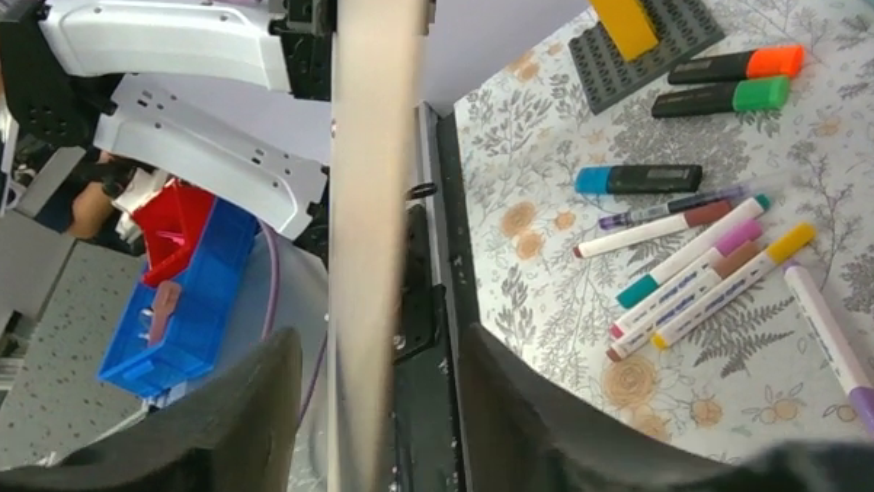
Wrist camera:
> Relative to where the hand is now, is the white pen @ <799, 237> left or right? Answer in JSON.
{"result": "right"}
> Suppose you drive the end effector forward by 0.09 meters. Would you still come up short of the white pen @ <799, 237>? Answer in JSON.
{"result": true}
